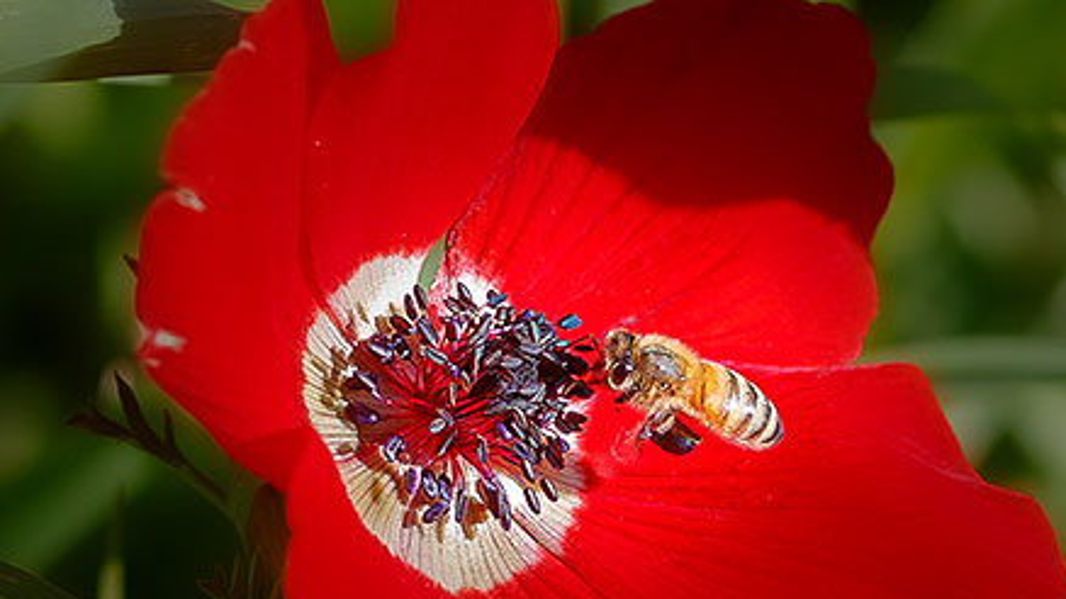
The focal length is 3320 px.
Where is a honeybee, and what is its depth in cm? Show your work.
Location: (687, 393)
Edges: (602, 354), (782, 437)
Size in the image = √((782 − 602)² + (437 − 354)²) = 198 px
Real size ≈ 1.3 cm
Distance from the camera = focal length × real size / size in the image = 3320 × 1.3 / 198 = 21.8 cm
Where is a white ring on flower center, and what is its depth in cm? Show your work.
Location: (383, 478)
Edges: (324, 310), (502, 583)
Size in the image = √((502 − 324)² + (583 − 310)²) = 326 px
Real size ≈ 2.2 cm
Distance from the camera = focal length × real size / size in the image = 3320 × 2.2 / 326 = 22.4 cm
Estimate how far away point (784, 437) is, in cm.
23.2
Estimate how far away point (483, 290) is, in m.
0.235
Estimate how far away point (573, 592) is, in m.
0.221
